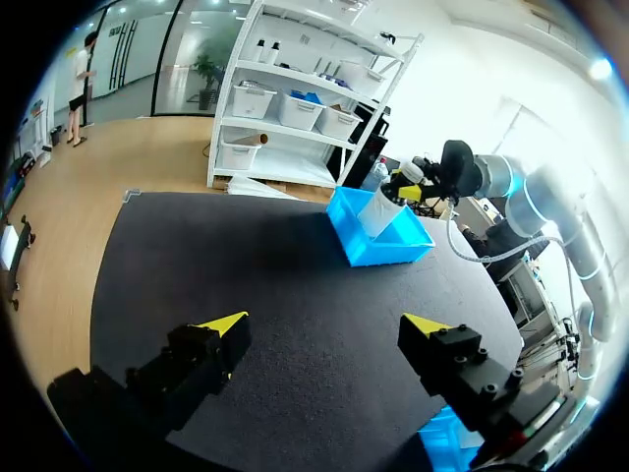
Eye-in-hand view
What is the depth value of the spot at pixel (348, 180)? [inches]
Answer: Approx. 74.9 in
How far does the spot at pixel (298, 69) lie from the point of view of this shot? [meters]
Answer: Approx. 1.112 m
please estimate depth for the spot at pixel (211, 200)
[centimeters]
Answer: Approx. 36.4 cm
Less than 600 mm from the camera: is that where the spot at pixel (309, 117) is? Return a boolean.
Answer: False
